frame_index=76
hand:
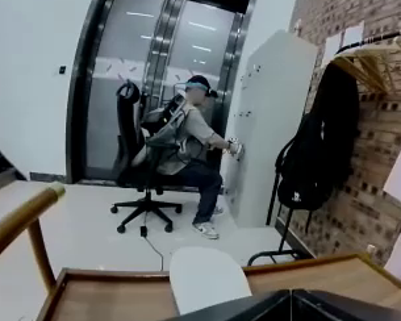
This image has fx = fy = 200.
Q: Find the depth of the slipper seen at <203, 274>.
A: 0.28 m
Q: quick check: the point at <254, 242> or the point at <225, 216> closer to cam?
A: the point at <254, 242>
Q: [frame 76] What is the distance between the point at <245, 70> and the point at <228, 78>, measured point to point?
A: 0.30 m
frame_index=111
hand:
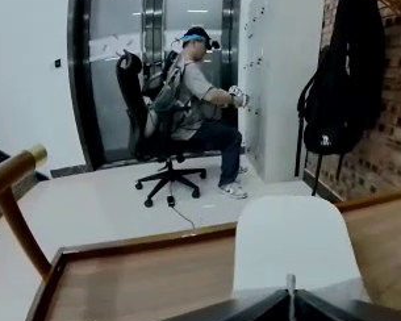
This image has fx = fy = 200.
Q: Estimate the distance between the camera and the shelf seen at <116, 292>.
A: 0.20 m
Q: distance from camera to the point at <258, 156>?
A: 1.98 m
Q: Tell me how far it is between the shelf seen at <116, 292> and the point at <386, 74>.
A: 1.37 m
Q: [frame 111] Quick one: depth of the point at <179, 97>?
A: 1.56 m
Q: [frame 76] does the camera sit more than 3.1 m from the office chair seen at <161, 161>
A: no
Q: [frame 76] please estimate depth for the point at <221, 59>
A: 2.69 m
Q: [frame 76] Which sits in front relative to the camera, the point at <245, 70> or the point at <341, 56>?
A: the point at <341, 56>
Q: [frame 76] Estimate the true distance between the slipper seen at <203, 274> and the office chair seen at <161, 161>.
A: 1.51 m
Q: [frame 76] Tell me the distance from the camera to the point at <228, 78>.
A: 2.71 m
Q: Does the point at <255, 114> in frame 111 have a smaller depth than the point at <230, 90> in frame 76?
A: yes
